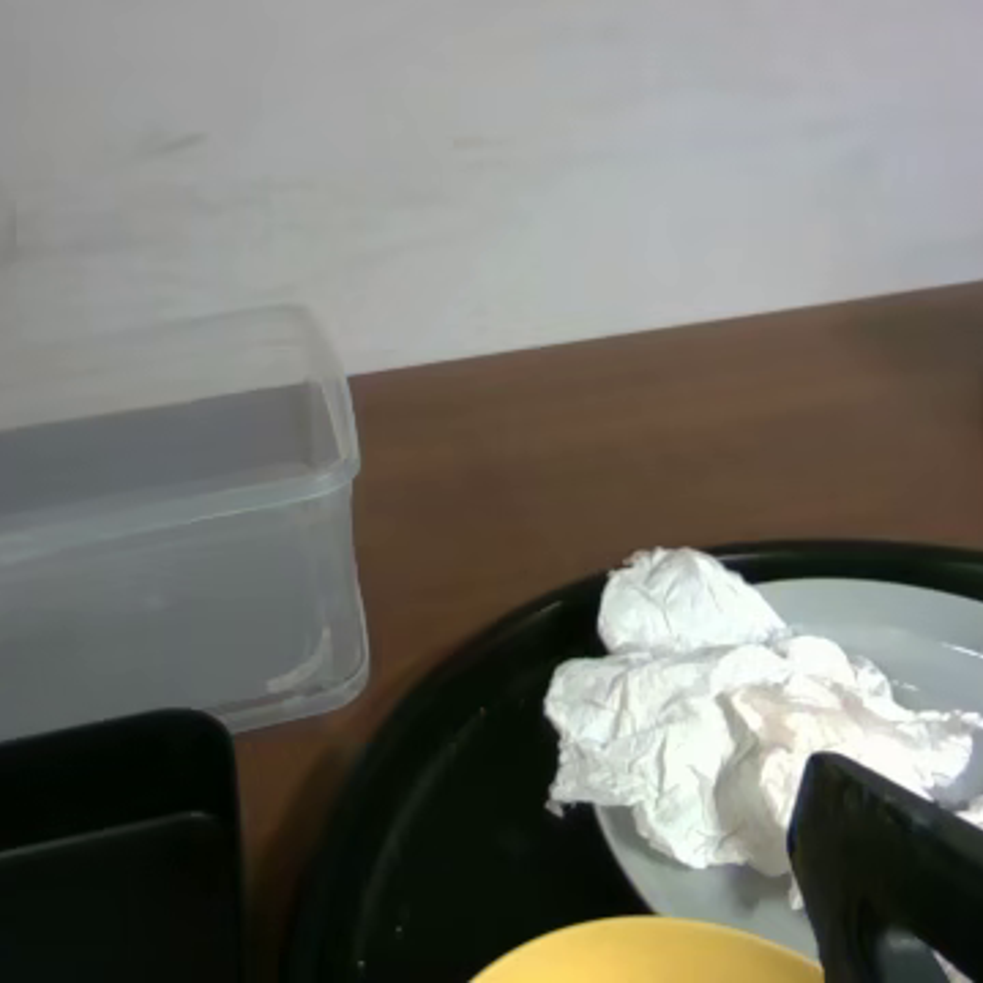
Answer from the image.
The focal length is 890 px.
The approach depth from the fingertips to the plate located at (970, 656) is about 18 centimetres.
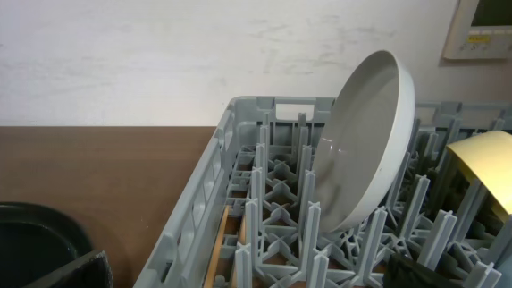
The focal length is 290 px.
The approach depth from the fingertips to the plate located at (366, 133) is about 22 centimetres.
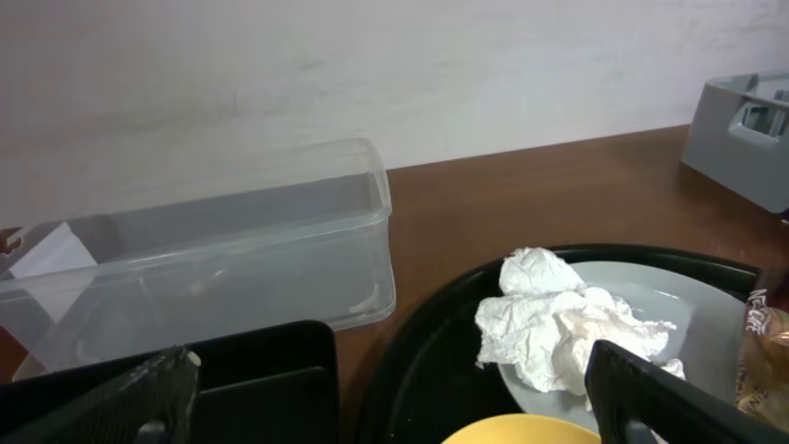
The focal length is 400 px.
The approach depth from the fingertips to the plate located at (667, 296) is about 18 centimetres.
